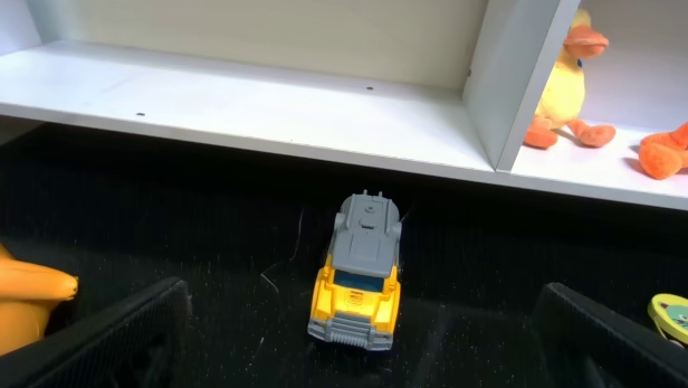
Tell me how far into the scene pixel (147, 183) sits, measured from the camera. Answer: Estimated at 393 millimeters.
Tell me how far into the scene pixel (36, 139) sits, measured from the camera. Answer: Estimated at 441 millimeters.
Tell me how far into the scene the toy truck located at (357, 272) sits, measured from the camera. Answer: Estimated at 236 millimeters.
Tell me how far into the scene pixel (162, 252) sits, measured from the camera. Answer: Estimated at 315 millimeters.
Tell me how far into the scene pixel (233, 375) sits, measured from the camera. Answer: Estimated at 232 millimeters.
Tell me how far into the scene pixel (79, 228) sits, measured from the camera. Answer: Estimated at 329 millimeters.
